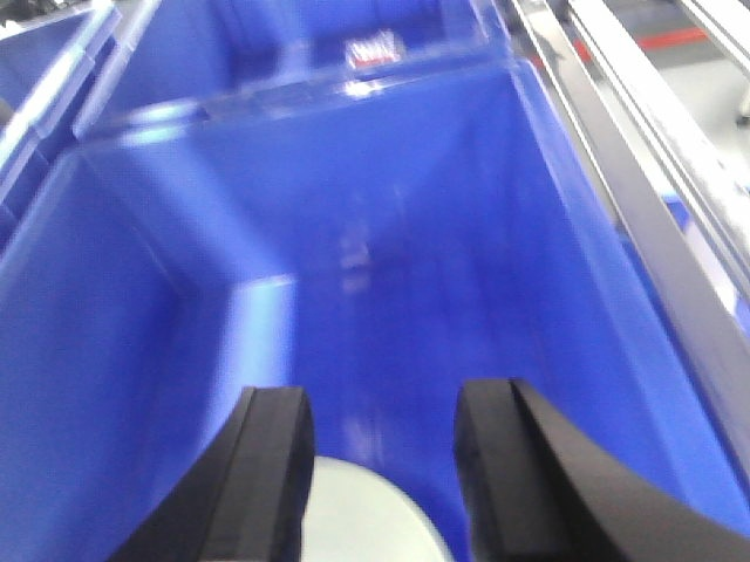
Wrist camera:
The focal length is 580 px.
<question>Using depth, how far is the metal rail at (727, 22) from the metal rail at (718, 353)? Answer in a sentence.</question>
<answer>As the crow flies, the metal rail at (727, 22) to the metal rail at (718, 353) is 562 mm.</answer>
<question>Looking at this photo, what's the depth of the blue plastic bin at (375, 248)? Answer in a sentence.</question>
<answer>The blue plastic bin at (375, 248) has a depth from the camera of 523 mm.</answer>
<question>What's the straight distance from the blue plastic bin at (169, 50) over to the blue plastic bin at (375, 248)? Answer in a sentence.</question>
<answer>The blue plastic bin at (375, 248) lies at a distance from the blue plastic bin at (169, 50) of about 334 mm.</answer>
